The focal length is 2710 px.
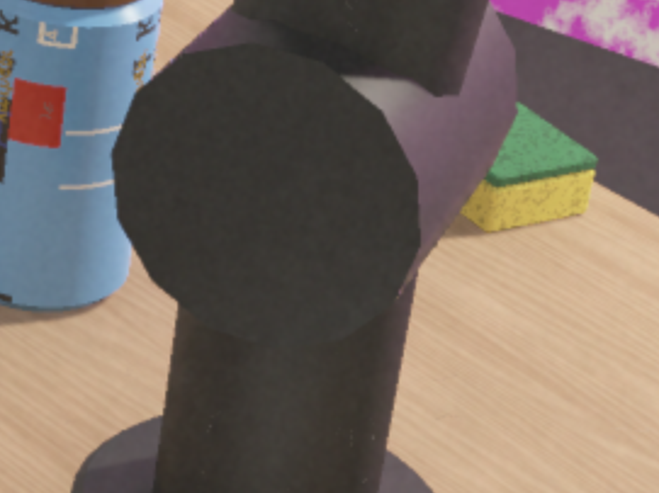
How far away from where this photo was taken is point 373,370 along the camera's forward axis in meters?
0.876

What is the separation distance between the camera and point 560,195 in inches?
48.24

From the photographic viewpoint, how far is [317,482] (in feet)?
2.910

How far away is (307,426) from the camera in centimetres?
87.6

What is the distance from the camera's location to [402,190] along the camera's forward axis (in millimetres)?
804

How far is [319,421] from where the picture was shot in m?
0.875

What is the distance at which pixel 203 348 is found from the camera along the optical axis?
0.876 meters

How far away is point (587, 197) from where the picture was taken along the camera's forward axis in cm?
123.7

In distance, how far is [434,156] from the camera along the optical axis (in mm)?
815

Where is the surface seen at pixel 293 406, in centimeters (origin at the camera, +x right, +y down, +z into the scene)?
(-1.2, 5.1, 87.1)
